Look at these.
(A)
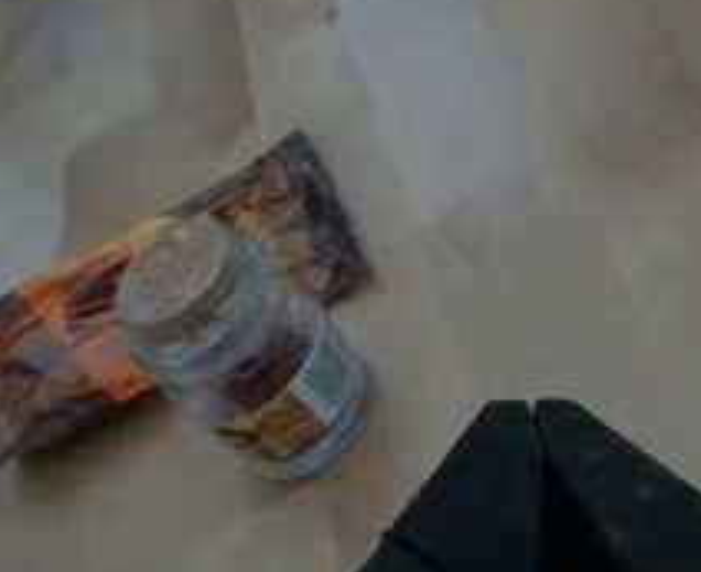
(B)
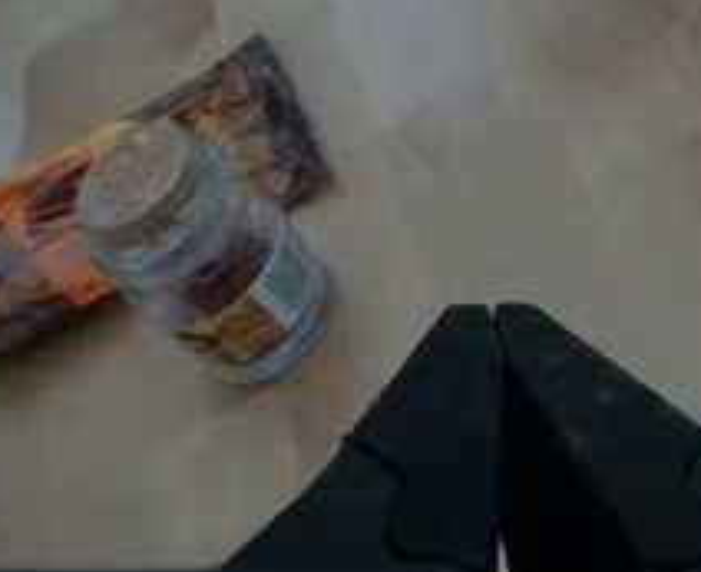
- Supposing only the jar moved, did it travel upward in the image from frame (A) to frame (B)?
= yes
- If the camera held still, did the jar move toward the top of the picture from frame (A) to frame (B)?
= yes
